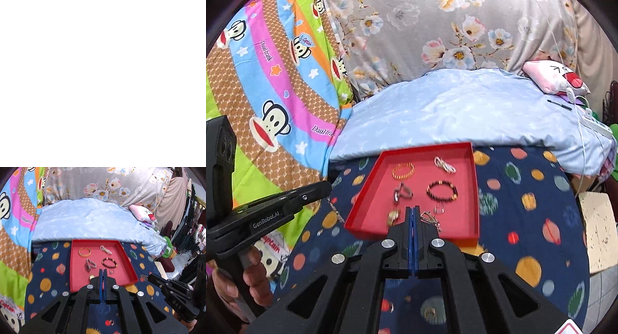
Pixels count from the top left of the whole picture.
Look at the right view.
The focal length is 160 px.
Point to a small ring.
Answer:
(429, 312)

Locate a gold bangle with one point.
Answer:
(403, 170)

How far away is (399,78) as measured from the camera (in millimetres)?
1045

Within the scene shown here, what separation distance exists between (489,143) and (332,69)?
3.334ft

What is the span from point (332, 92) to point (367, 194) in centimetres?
71.8

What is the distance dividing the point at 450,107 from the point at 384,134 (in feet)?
0.903

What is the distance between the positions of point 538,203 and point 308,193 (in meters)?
0.374

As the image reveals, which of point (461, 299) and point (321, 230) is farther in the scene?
point (321, 230)

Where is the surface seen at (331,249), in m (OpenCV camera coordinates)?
(-0.183, 0.172, 0.294)

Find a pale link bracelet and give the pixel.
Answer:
[444, 164]

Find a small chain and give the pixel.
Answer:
(431, 219)

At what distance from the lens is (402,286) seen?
213 millimetres

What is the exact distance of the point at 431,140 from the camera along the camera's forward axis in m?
0.433

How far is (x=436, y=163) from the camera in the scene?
0.406 m

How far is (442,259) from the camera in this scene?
0.069 m

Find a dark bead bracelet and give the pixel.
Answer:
[442,193]

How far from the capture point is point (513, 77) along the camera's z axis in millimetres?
745

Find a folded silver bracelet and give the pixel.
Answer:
(402, 195)

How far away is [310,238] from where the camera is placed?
0.328 meters

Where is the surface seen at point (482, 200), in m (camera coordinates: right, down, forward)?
(0.138, 0.054, 0.293)

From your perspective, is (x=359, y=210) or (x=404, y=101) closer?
(x=359, y=210)

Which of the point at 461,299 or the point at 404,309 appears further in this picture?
the point at 404,309

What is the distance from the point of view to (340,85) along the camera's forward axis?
0.856m
